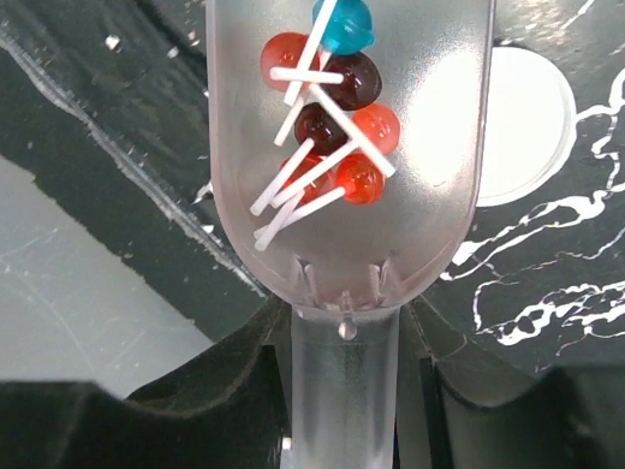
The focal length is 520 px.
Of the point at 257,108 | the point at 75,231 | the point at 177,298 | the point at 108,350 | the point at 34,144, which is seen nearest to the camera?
the point at 257,108

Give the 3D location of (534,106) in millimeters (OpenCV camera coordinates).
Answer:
(114, -66, 257)

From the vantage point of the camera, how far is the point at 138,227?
31.8 cm

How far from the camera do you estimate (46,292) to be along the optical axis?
0.35m

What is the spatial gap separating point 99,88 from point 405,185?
0.21 m

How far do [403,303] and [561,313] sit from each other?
0.852 ft

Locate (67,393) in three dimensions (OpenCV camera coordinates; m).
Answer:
(-0.016, 0.010, 0.035)

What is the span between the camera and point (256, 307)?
34.5 cm

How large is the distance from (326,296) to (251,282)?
0.22 meters

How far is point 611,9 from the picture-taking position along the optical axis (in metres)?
0.23

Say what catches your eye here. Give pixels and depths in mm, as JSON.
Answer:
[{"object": "translucent scoop", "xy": [422, 207], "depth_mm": 123}]

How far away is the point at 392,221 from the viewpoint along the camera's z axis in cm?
12.3

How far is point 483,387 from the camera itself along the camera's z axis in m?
0.07

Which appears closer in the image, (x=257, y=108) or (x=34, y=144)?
(x=257, y=108)

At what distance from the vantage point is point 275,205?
116mm

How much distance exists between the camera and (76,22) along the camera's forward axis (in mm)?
262

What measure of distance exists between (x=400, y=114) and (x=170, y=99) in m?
0.19

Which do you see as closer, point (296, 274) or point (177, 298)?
point (296, 274)
